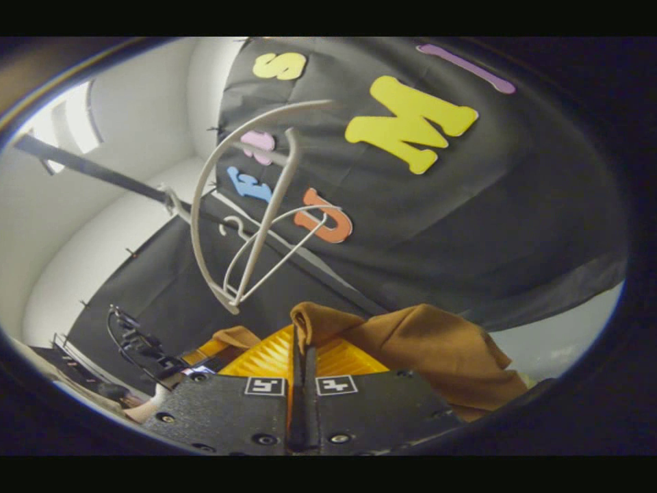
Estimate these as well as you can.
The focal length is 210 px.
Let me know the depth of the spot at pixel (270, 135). 667 millimetres.
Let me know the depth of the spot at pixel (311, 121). 540 millimetres.
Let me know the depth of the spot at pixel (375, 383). 64 millimetres.
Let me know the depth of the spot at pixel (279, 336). 119 millimetres.
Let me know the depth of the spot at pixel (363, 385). 64 millimetres.
